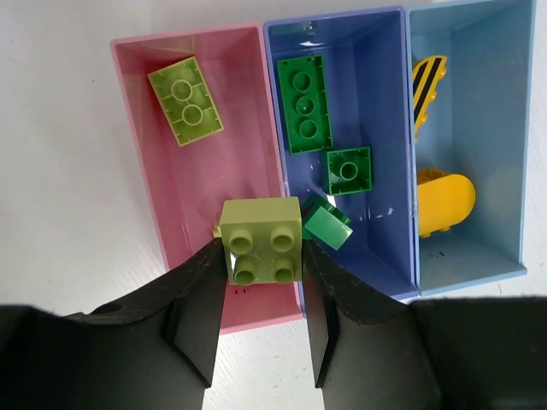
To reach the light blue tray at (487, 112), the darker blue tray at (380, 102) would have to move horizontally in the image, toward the right.
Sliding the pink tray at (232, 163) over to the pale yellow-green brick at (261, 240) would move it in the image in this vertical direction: down.
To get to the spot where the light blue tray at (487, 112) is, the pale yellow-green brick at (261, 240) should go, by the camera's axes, 5.8in to the right, 3.0in up and 3.3in forward.
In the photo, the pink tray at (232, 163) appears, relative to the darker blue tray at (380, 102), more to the left.
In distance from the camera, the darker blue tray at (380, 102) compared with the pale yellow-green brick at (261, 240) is farther.
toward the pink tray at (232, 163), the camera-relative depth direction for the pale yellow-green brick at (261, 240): farther
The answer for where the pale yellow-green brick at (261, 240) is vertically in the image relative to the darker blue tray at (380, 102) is down.
